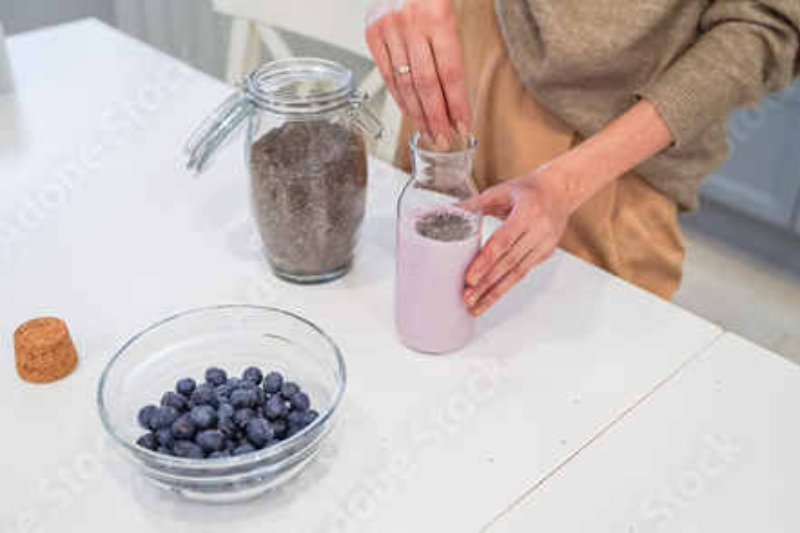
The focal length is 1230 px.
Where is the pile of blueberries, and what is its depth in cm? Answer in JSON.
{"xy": [225, 416], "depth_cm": 91.6}
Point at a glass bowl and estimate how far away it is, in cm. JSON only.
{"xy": [233, 356], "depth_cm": 102.3}
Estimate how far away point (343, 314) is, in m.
1.106
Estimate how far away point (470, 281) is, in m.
1.019
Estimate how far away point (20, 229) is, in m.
1.223
